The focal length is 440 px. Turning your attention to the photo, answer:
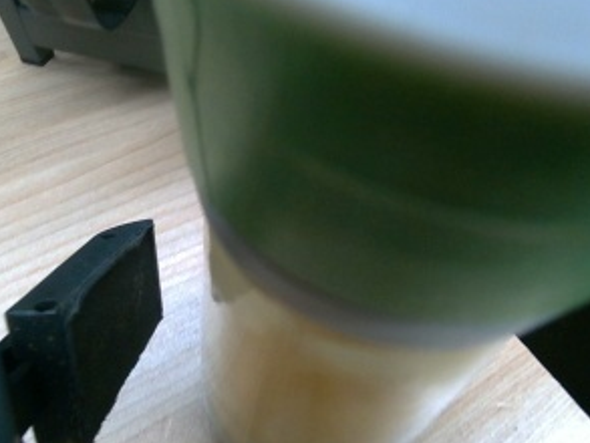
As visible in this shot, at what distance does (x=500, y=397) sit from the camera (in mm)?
129

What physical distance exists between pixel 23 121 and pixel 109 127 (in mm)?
35

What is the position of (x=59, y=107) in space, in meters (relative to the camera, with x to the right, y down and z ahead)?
(-0.101, -0.049, 0.184)

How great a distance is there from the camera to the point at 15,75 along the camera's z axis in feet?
0.639

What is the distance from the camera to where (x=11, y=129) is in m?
0.174

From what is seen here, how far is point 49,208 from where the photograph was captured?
15.3 cm

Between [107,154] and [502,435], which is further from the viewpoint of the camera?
[107,154]

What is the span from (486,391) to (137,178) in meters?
0.139

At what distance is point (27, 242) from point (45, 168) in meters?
0.034

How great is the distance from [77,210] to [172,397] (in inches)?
3.01

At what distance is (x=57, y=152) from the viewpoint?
0.169m

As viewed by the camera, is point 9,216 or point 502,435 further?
point 9,216

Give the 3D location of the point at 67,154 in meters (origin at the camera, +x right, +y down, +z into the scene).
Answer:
(-0.090, -0.027, 0.169)

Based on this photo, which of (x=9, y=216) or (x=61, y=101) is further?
(x=61, y=101)

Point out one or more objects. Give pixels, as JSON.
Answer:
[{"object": "cup", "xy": [383, 228]}]

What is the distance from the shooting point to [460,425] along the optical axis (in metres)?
0.123

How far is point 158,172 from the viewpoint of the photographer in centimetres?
16.9

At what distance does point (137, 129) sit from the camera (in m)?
0.181
